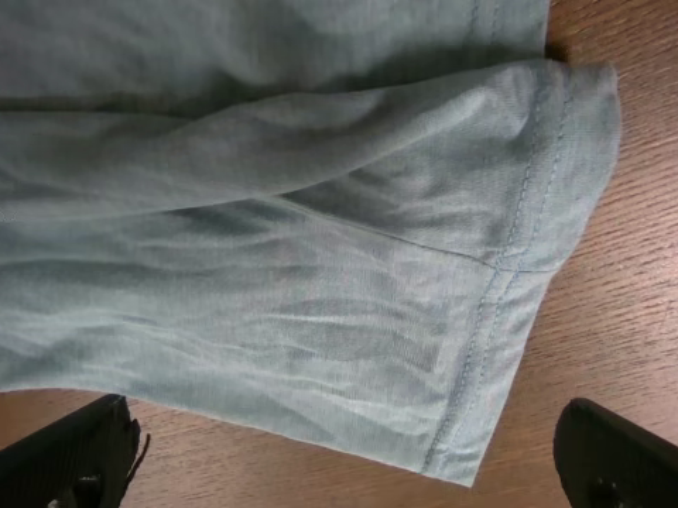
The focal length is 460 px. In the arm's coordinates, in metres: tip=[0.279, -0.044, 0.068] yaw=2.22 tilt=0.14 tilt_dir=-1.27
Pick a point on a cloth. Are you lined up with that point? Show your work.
Cloth: at (246, 198)
Where the gripper would land: (372, 274)
Error right in the picture: about -0.044 m
Error up in the picture: about 0.026 m
Picture right, in the arm's axes = (cos(yaw), sin(yaw)) = (cos(2.22), sin(2.22)) = (-0.605, 0.797)
Picture up, in the arm's axes = (-sin(yaw), cos(yaw)) = (-0.797, -0.605)
Move = error right * picture right + error up * picture up = -0.044 * (-0.605, 0.797) + 0.026 * (-0.797, -0.605) = (0.006, -0.051) m
Target = tip + move = (0.279, -0.044) + (0.006, -0.051) = (0.285, -0.095) m
Distance to move = sqrt(0.006^2 + (-0.051)^2) = 0.051 m
Lined up (within 0.02 m)? 0.051 >= 0.02, so no
